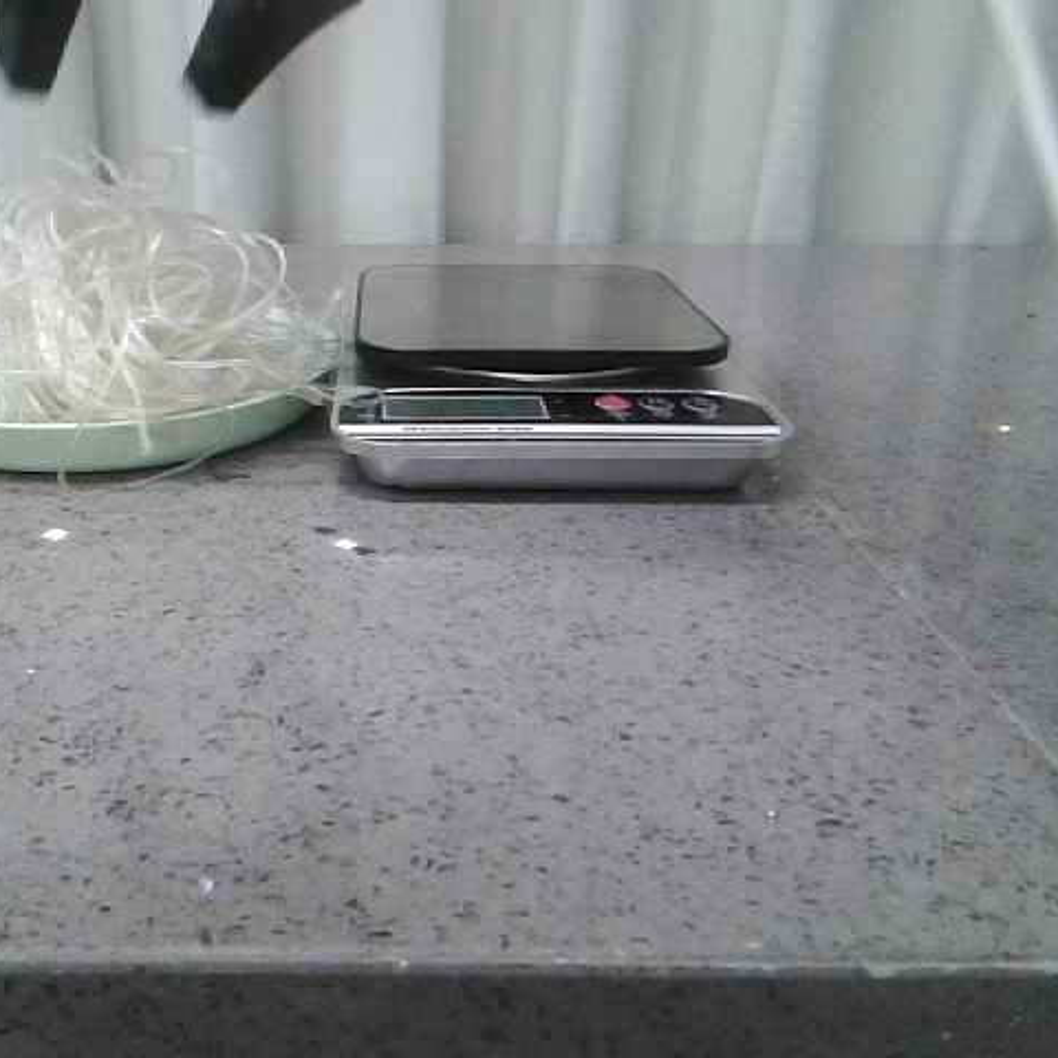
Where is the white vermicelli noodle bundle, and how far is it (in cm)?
(47, 300), 34.6 cm
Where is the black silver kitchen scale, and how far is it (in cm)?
(527, 375), 37.9 cm
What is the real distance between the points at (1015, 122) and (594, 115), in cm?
28.2
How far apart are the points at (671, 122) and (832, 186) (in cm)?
13.7
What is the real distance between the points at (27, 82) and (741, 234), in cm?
60.5
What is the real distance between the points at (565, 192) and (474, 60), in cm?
12.7
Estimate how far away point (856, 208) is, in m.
0.820
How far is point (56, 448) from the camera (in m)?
0.347
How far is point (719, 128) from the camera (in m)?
0.795
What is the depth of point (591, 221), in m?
0.755
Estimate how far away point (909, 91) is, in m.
0.789
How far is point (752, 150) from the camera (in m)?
0.786
